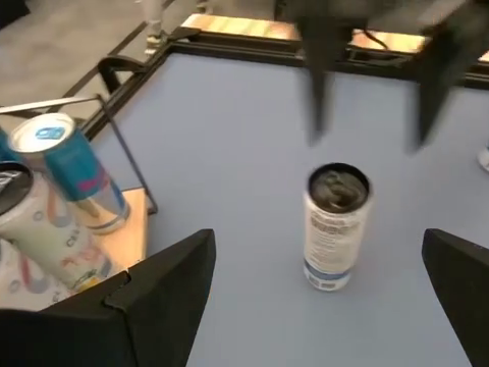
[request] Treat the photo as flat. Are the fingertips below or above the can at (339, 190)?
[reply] The fingertips appear below the can at (339, 190) in the photo.
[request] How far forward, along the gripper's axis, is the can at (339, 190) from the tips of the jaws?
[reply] 6.4 in more.
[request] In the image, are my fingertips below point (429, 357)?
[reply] No.
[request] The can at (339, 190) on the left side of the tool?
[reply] No
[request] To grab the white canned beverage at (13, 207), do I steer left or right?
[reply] Left.
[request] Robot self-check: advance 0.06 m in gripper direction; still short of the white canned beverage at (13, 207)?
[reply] Yes
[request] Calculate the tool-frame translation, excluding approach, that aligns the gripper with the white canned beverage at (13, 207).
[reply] Move the gripper 7.4 in left and 1.1 in down.
